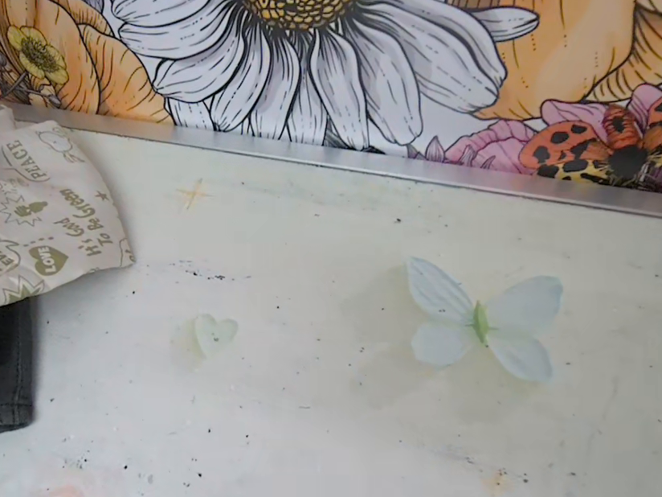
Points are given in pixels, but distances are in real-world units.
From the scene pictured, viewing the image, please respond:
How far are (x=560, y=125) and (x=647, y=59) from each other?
0.063 metres

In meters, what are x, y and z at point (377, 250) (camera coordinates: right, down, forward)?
(0.033, 0.005, 0.433)

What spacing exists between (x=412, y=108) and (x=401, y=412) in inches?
9.53

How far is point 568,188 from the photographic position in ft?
1.598

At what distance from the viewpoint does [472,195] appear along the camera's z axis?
1.529 feet

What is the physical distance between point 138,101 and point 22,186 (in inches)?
6.69

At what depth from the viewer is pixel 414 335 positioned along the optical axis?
38.9cm

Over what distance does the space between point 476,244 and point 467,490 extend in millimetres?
177

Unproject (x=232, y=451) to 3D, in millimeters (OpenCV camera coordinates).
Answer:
(-65, 125, 335)

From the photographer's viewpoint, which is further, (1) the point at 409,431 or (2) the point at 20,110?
(2) the point at 20,110

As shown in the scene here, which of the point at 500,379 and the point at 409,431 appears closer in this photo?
the point at 409,431

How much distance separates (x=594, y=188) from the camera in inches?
19.19

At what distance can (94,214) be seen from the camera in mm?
418

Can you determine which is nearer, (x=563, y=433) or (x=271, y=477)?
(x=271, y=477)

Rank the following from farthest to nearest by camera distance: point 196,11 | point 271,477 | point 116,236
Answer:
point 196,11 → point 116,236 → point 271,477

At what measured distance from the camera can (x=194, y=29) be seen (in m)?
0.473

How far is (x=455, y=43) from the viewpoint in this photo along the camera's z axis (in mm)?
437

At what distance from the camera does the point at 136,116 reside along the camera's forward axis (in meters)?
0.560

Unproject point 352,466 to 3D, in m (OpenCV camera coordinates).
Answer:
(0.013, 0.129, 0.332)

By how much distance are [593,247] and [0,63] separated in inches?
22.70

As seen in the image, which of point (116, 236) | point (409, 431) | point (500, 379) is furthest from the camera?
point (116, 236)

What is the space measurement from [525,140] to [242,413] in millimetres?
305

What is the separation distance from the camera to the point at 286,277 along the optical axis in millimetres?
418
